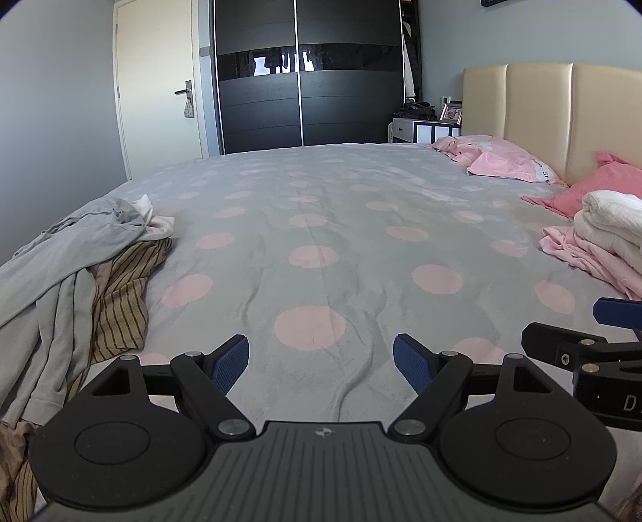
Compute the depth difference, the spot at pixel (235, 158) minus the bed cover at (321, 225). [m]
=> Depth difference is 0.837 metres.
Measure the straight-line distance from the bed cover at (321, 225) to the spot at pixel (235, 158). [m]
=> roughly 1.053 metres
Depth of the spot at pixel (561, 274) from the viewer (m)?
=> Approximately 0.360 metres.
